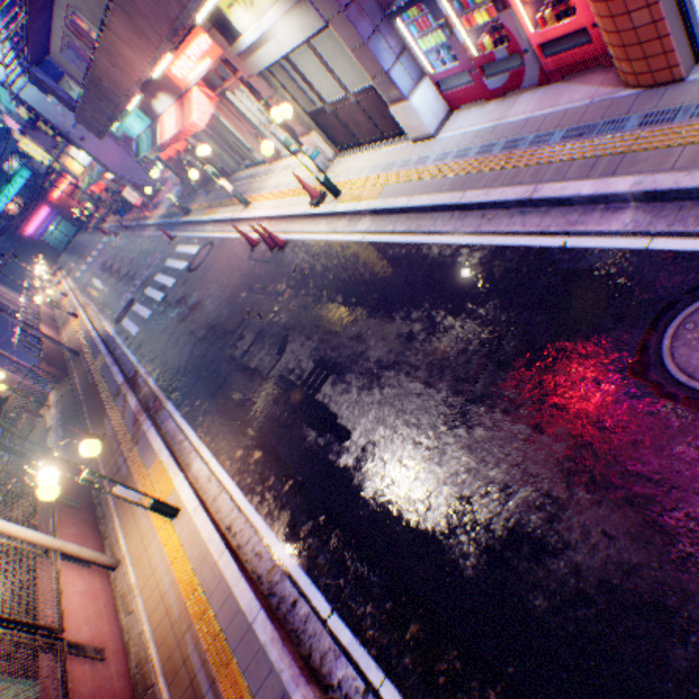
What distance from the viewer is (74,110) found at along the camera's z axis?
820 inches

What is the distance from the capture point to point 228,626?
6071mm

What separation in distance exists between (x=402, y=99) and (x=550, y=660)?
9.07 metres

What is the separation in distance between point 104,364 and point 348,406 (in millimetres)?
14119

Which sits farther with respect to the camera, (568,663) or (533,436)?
(533,436)

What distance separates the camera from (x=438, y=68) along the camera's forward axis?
935 centimetres

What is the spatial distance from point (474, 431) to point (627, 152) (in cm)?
378

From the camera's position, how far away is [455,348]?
642 cm

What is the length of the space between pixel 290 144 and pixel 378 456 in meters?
7.35

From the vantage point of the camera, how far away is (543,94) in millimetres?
8019

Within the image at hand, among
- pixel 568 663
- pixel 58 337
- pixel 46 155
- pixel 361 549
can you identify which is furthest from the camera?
pixel 46 155

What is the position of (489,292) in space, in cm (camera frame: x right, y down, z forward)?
(184, -73, 658)

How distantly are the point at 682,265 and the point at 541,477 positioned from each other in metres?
2.49

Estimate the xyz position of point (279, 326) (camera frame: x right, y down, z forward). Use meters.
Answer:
(-1.43, -0.44, 10.40)

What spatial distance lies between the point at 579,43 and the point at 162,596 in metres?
9.98

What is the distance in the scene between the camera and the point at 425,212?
8808 mm

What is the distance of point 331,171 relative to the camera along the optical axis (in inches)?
507

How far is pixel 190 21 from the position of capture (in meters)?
9.73

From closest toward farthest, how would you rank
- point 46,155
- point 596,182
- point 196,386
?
point 596,182, point 196,386, point 46,155

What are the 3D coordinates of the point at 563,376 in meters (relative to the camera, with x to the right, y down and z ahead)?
(2.19, 0.29, 5.08)

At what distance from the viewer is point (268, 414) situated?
28.6 feet

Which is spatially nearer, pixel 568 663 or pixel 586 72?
pixel 568 663

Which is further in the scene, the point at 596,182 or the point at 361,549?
the point at 596,182
